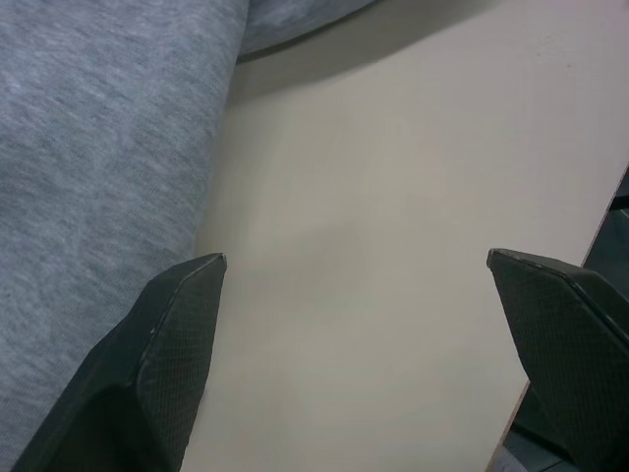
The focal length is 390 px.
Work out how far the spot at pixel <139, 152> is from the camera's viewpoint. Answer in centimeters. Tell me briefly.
About 10.3 cm from the camera.
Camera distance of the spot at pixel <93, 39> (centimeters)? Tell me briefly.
It's 11.4 cm away.
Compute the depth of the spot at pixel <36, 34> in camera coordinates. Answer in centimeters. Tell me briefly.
11.2 cm, roughly.
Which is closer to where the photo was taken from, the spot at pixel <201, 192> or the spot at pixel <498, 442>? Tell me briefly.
The spot at pixel <201, 192>, it seems.
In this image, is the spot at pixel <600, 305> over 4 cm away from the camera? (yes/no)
yes
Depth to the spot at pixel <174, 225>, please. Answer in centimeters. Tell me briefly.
The camera is 10.4 cm from the spot at pixel <174, 225>.
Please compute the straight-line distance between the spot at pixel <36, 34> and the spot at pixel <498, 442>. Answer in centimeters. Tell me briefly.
Around 20.1 cm, point to point.
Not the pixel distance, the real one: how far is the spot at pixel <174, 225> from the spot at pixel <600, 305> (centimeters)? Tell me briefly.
Straight line: 9.6 cm.
